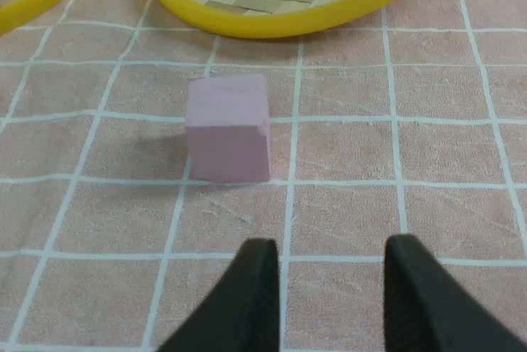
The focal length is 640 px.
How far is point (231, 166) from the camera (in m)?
0.277
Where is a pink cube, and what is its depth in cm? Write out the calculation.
Position in the image: (228, 118)
Edges: (228, 75), (228, 182)
Size in pixels = 182 - 75 = 107 px
True size ≈ 4.7 cm
Distance from the camera = focal length · true size / size in pixels = 640 · 4.7 / 107 = 28.1 cm
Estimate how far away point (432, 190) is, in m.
0.278
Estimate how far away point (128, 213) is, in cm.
27.3
